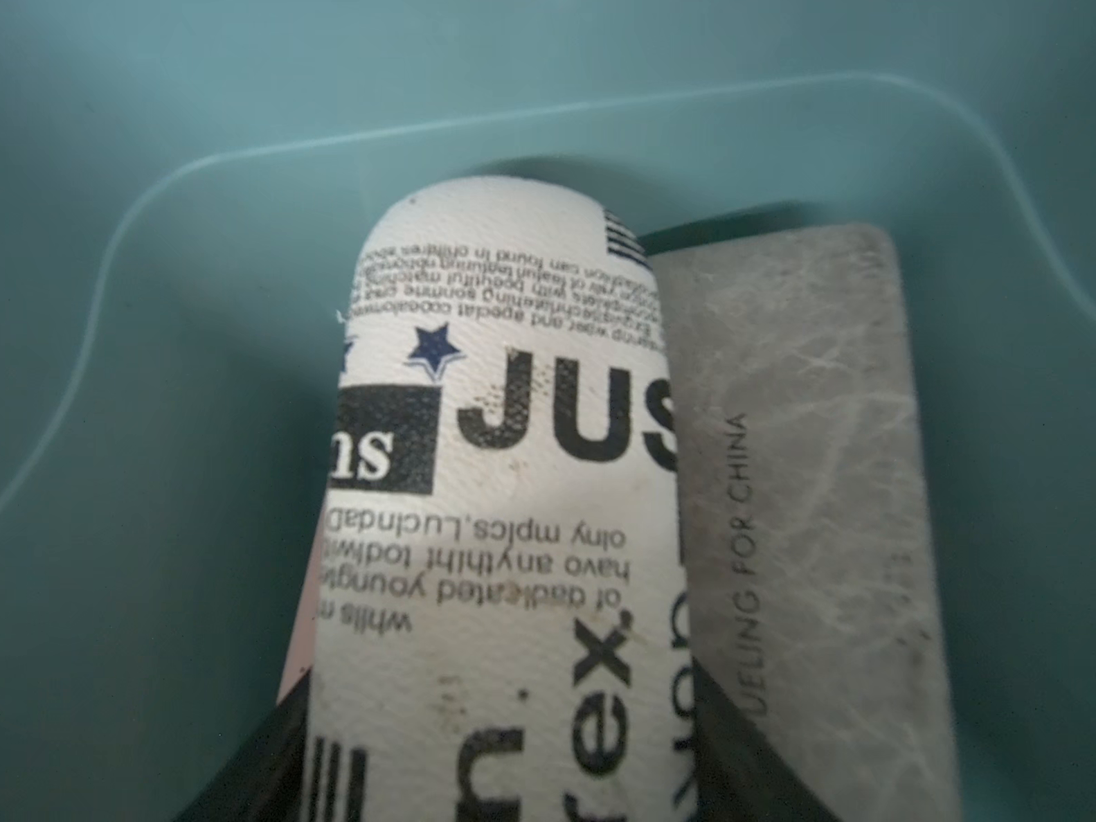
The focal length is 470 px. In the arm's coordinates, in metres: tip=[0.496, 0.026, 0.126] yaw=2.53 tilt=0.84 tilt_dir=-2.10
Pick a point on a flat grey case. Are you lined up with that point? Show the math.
Flat grey case: at (806, 494)
Going straight down, the gripper lands at: (507, 670)
Offset right in the image ~ 0.062 m
Offset up in the image ~ 0.032 m
Image right, in the arm's axes = (cos(yaw), sin(yaw)) = (cos(2.53), sin(2.53)) = (-0.819, 0.574)
Image up, in the arm's axes = (-sin(yaw), cos(yaw)) = (-0.574, -0.819)
Move = offset right * image right + offset up * image up = 0.062 * (-0.819, 0.574) + 0.032 * (-0.574, -0.819) = (-0.069, 0.009) m
Goal = tip + move = (0.496, 0.026) + (-0.069, 0.009) = (0.427, 0.035) m
Distance to move = sqrt((-0.069)**2 + 0.009**2) = 0.070 m
Lined up (within 0.02 m)? 0.070 >= 0.02, so no
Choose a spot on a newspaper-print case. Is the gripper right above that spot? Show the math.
Newspaper-print case: at (497, 459)
Going straight down, the gripper lands at: (507, 670)
Offset right in the image ~ 0.002 m
Offset up in the image ~ 0.031 m
Image right, in the arm's axes = (cos(yaw), sin(yaw)) = (cos(2.53), sin(2.53)) = (-0.819, 0.574)
Image up, in the arm's axes = (-sin(yaw), cos(yaw)) = (-0.574, -0.819)
Move = offset right * image right + offset up * image up = 0.002 * (-0.819, 0.574) + 0.031 * (-0.574, -0.819) = (-0.019, -0.024) m
Goal = tip + move = (0.496, 0.026) + (-0.019, -0.024) = (0.477, 0.002) m
Distance to move = sqrt((-0.019)**2 + (-0.024)**2) = 0.031 m
Lined up (within 0.02 m)? 0.031 >= 0.02, so no
